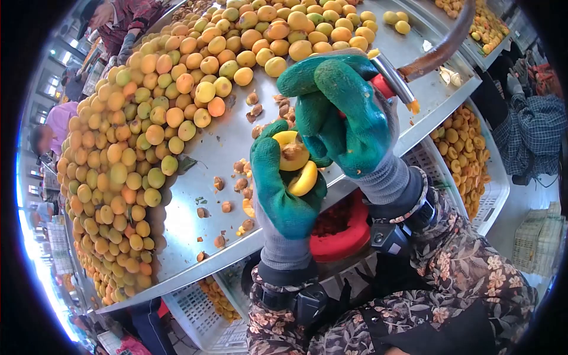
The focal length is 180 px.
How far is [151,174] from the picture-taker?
12.31 inches

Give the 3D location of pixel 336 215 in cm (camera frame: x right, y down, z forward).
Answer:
(13.4, 13.9, 60.3)

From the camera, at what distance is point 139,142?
0.961 ft

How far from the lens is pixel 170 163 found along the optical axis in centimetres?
31.8

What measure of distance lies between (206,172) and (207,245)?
0.15 metres

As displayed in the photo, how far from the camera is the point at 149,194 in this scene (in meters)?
0.31

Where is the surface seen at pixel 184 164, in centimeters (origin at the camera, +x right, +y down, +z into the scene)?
(-24.3, -2.4, 34.5)

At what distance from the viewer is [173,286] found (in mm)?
264

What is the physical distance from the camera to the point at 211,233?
317mm

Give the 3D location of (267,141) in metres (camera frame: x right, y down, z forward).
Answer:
(-0.030, -0.034, 0.186)

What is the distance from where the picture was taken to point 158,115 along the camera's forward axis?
296 mm

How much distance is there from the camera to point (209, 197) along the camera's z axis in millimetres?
327

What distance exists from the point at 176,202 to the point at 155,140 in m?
0.14

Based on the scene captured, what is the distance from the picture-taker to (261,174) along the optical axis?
0.18m
